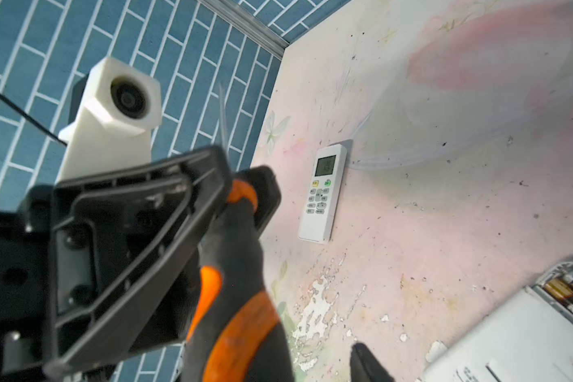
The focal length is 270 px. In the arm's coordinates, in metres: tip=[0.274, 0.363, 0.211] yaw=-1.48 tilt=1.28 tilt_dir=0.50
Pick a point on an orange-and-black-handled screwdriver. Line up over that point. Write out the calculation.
Orange-and-black-handled screwdriver: pixel (220, 375)
Spot straight below the gripper: (491, 380)
Error right in the image ≈ 0.020 m, ignoring height (the point only appears left of the landing spot because of the viewpoint)
Error up in the image ≈ -0.007 m
Image right, in the arm's axes = (cos(yaw), sin(yaw)) = (cos(-1.48), sin(-1.48)) = (0.091, -0.996)
Image up, in the arm's axes = (-sin(yaw), cos(yaw)) = (0.996, 0.091)
Move = error right · image right + error up · image up = 0.020 · (0.091, -0.996) + (-0.007) · (0.996, 0.091) = (-0.005, -0.021) m
Target = tip + move = (0.274, 0.363) + (-0.005, -0.021) = (0.269, 0.342) m
Length of the move = √((-0.005)² + (-0.021)²) = 0.022 m
Lined up already (within 0.02 m)? 0.022 ≥ 0.02, so no
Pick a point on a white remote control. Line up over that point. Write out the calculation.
White remote control: pixel (317, 216)
Spot straight below the gripper: (491, 380)
Error right in the image ≈ -0.136 m
Error up in the image ≈ 0.186 m
Image right, in the arm's axes = (cos(yaw), sin(yaw)) = (cos(-1.48), sin(-1.48)) = (0.091, -0.996)
Image up, in the arm's axes = (-sin(yaw), cos(yaw)) = (0.996, 0.091)
Move = error right · image right + error up · image up = -0.136 · (0.091, -0.996) + 0.186 · (0.996, 0.091) = (0.173, 0.152) m
Target = tip + move = (0.274, 0.363) + (0.173, 0.152) = (0.447, 0.515) m
Length of the move = √(0.173² + 0.152²) = 0.230 m
Lined up already (within 0.02 m)? 0.230 ≥ 0.02, so no
